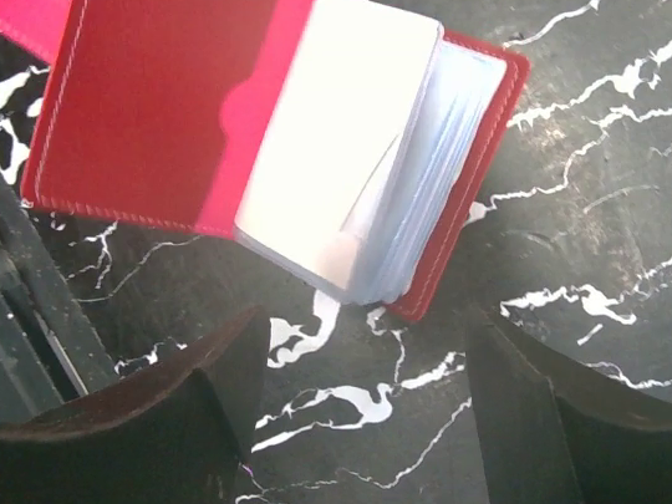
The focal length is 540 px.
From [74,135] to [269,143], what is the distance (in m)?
0.063

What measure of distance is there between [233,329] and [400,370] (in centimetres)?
11.1

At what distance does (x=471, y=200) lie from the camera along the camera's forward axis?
0.650 ft

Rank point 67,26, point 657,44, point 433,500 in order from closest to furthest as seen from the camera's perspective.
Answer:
point 67,26 → point 657,44 → point 433,500

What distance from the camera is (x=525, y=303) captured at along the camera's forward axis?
20.2cm

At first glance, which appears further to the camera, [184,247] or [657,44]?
[184,247]

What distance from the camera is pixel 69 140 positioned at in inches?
6.69

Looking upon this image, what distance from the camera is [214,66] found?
7.07 inches

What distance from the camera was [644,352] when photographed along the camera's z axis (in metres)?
0.194

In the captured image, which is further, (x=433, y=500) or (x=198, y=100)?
(x=433, y=500)

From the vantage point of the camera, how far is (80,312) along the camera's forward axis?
0.831ft

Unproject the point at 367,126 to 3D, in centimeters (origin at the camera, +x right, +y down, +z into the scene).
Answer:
(1.0, -3.9, 16.9)

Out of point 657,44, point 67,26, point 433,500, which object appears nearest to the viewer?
point 67,26

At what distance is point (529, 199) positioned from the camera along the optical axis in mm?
195

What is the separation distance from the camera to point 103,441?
6.0 centimetres

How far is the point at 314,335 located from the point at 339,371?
0.018 metres

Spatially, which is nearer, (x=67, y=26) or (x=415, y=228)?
(x=67, y=26)

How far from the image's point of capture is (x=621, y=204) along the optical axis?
0.187 meters

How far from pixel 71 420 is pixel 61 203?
0.124 m

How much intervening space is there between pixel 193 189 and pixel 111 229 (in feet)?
0.209

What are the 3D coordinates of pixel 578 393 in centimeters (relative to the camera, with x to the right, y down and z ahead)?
(3.6, 2.1, 7.7)

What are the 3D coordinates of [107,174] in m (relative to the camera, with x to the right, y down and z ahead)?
(-0.074, -0.025, 0.181)
